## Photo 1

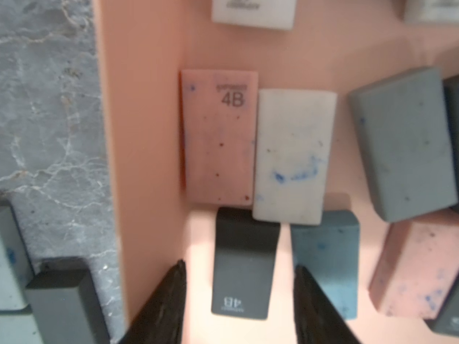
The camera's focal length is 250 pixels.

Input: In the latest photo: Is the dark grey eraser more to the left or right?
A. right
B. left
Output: B. left
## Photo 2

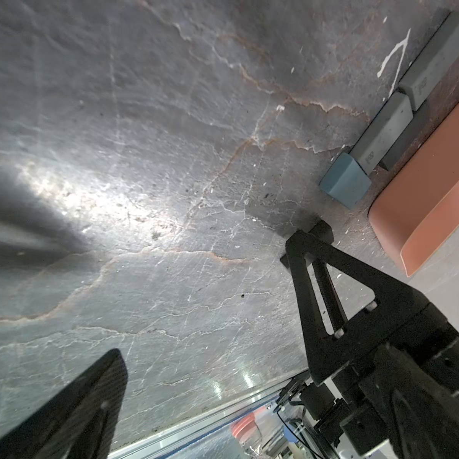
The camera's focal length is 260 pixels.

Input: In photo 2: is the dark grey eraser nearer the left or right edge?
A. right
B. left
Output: A. right
